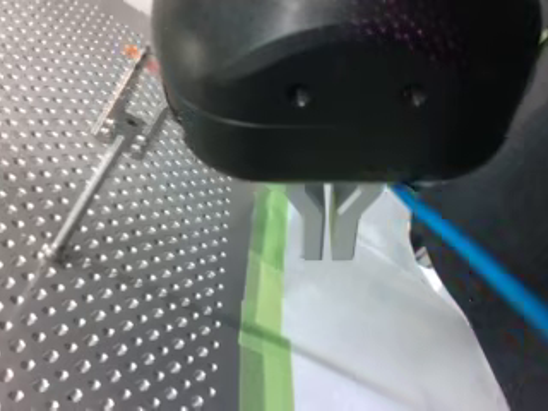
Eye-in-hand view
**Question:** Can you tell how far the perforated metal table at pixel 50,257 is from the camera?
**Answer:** The perforated metal table at pixel 50,257 sits about 14.3 in away.

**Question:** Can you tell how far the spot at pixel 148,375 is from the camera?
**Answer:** The spot at pixel 148,375 sits about 13.7 in away.

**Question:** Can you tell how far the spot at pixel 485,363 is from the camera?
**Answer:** The spot at pixel 485,363 sits about 26.1 in away.

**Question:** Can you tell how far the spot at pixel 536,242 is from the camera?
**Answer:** The spot at pixel 536,242 sits about 26.8 in away.

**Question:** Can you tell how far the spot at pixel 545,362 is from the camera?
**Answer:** The spot at pixel 545,362 sits about 24.5 in away.

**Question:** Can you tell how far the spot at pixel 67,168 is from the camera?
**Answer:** The spot at pixel 67,168 sits about 17.1 in away.

